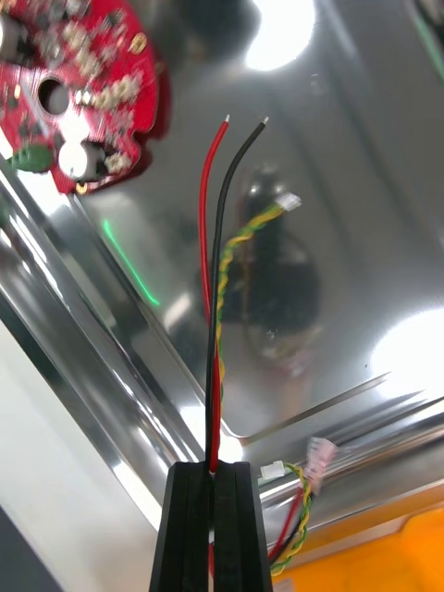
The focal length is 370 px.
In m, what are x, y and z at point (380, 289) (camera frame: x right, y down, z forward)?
(0.084, -0.003, 0.183)

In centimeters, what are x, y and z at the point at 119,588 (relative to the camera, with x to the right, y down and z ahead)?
(-6.7, 20.8, 25.5)

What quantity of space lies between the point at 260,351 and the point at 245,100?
0.126 metres

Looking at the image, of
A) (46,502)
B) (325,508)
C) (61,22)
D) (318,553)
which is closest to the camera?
(61,22)

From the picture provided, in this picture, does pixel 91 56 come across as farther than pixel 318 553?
No

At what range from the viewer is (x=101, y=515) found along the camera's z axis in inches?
9.53

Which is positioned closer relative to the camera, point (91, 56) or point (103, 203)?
point (91, 56)

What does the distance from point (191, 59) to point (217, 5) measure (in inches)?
0.97

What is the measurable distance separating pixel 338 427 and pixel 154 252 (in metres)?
0.140

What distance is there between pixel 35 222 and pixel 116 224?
1.77 inches

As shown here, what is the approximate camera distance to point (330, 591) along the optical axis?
0.203m

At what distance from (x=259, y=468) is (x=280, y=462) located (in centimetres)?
1.3

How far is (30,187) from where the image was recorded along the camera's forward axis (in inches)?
7.59

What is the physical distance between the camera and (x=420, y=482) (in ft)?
0.584

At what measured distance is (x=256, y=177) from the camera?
0.178 m

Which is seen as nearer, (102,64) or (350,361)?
(102,64)

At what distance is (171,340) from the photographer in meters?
0.204

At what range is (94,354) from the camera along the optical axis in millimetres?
206

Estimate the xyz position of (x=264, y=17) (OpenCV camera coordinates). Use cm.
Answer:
(2.2, -12.5, 16.1)

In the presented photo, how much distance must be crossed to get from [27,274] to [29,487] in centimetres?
15.0

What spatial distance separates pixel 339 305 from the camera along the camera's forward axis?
187 mm

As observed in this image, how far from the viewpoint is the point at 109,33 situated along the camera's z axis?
6.19 inches

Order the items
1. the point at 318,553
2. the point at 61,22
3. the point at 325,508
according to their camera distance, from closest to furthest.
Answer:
the point at 61,22, the point at 325,508, the point at 318,553
